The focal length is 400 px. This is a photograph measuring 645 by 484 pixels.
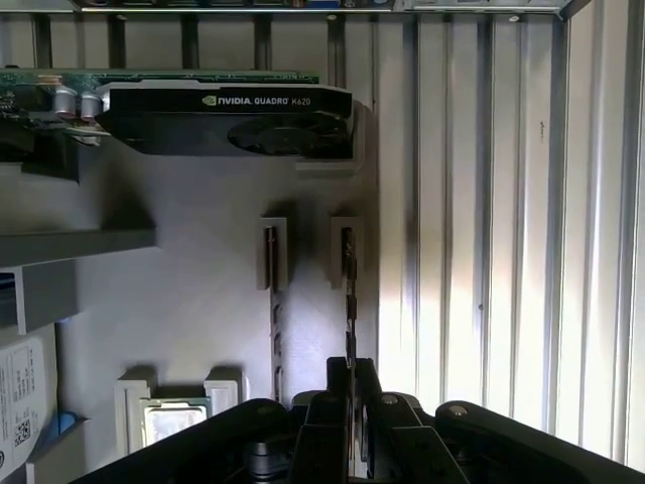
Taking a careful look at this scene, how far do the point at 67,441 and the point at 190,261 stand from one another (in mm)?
111

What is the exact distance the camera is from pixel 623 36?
208mm

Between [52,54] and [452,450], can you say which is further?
[52,54]

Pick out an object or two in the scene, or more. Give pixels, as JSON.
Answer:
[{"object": "ram", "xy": [349, 291]}]

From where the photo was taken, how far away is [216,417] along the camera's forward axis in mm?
103

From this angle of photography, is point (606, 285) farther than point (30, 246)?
Yes

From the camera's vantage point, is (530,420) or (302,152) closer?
(302,152)

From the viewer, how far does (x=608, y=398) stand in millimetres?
225

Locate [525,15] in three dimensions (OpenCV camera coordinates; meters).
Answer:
(0.106, -0.120, 0.205)

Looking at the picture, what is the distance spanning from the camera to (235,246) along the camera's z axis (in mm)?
211

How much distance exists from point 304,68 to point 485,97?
3.80 inches

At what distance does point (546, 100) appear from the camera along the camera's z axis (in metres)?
0.21

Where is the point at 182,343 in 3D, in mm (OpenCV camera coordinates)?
(-76, 52, 215)

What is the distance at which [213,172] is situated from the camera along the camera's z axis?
0.681ft

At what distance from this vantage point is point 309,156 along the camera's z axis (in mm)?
200

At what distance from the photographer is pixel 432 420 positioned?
10.6 centimetres

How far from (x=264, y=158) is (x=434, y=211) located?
0.310ft

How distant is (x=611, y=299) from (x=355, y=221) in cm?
15.4
